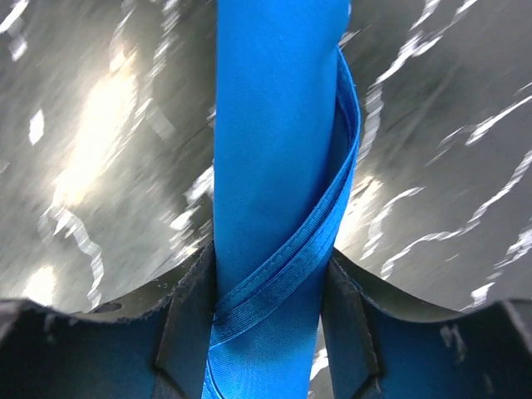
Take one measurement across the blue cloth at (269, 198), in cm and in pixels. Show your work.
Physical span ≈ 4.5 cm
Opposite edges: (214, 196), (346, 201)
Span in the image = √((346 − 214)² + (201 − 196)²) = 132 px
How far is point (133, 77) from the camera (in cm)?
12.1
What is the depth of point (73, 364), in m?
0.046
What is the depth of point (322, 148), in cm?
10.1
